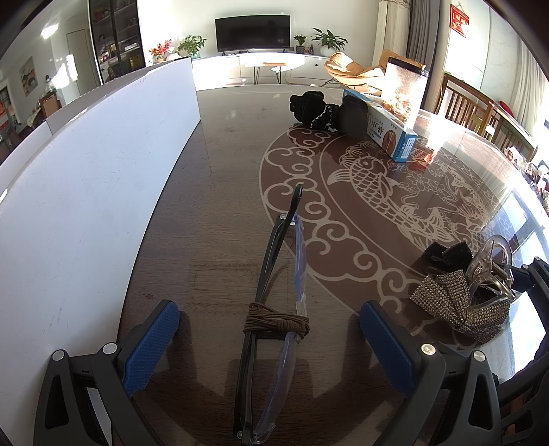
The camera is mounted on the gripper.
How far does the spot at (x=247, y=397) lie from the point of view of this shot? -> 78 millimeters
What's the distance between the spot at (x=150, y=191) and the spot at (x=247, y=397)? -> 158 millimeters
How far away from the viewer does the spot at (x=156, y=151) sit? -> 159 millimeters
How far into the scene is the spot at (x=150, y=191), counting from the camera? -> 152 millimeters
